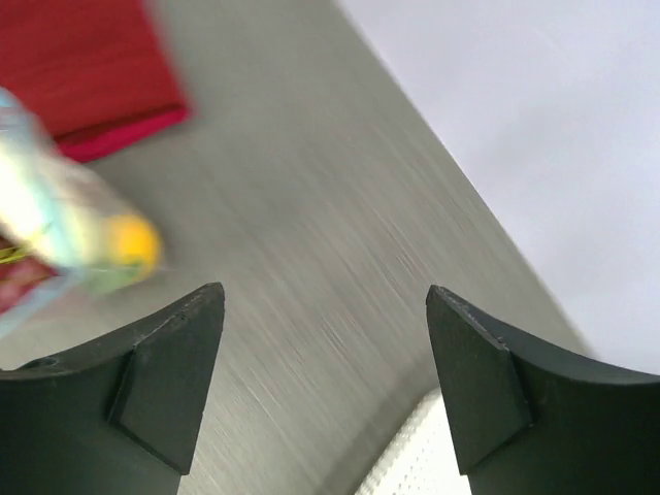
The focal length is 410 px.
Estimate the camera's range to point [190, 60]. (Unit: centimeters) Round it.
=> 52cm
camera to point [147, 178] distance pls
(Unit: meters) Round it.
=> 0.47m
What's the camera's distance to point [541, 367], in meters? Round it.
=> 0.07m
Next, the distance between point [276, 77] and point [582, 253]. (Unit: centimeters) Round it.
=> 46cm
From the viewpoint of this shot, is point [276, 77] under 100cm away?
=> yes
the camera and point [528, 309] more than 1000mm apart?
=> no
